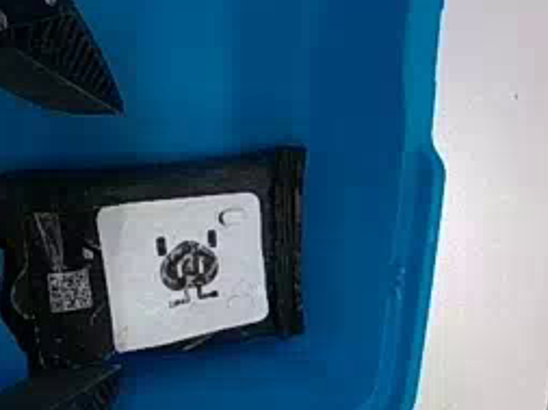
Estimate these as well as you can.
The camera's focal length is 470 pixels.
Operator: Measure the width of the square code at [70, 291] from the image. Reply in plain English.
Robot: roughly 1.3 cm
